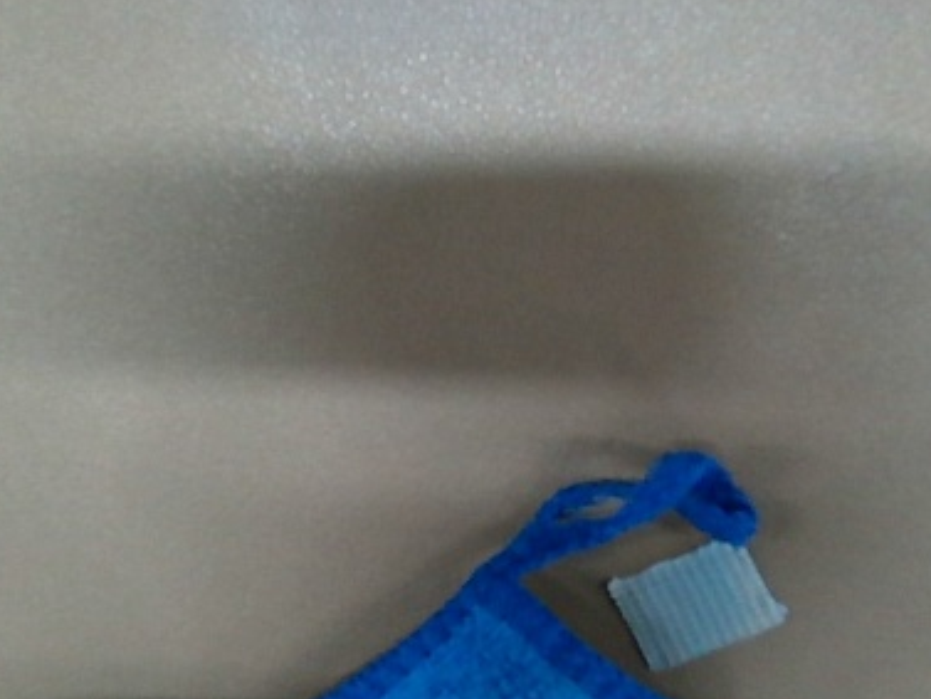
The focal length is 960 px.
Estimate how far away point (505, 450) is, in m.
0.144
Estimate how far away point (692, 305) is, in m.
0.138
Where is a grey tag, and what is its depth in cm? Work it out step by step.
Position in the image: (697, 603)
Edge pixels: (631, 630), (761, 577)
Apparent size = √((761 - 631)² + (630 - 577)²) = 140 px
Physical size ≈ 2.2 cm
Depth = focal length × physical size / apparent size = 960 × 2.2 / 140 = 15.1 cm
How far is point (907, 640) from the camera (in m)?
0.148
